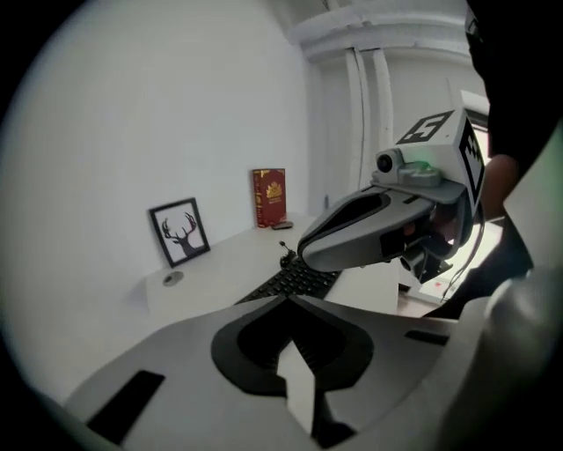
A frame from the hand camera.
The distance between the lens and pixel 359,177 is 32.6 inches.
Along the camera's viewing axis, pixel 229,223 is 20.6 inches out.
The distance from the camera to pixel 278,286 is 10.9 inches.
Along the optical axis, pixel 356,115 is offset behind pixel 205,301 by 15.9 inches.
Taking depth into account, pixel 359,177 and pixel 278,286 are 35.7 inches apart.
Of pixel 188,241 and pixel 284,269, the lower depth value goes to pixel 284,269.
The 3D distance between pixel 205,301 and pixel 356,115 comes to 46.5 inches.
